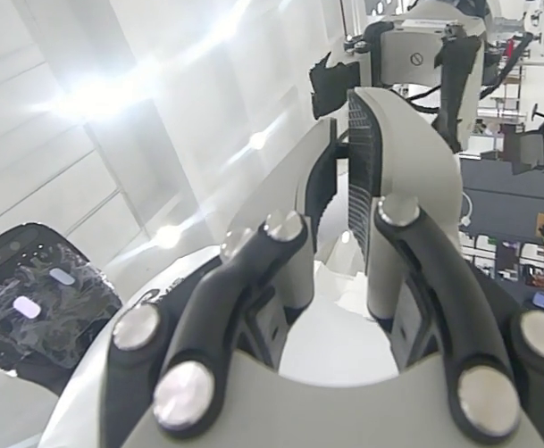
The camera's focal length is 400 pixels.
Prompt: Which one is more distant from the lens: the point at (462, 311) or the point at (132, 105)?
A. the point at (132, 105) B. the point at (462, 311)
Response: A. the point at (132, 105)

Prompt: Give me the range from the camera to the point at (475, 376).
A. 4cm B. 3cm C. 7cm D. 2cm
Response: C. 7cm

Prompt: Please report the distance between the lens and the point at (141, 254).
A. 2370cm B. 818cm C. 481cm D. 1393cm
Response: C. 481cm

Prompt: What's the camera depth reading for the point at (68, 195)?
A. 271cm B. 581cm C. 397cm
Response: C. 397cm

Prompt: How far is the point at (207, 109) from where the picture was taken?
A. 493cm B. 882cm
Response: A. 493cm

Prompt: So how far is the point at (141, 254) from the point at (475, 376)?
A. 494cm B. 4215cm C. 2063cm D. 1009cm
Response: A. 494cm

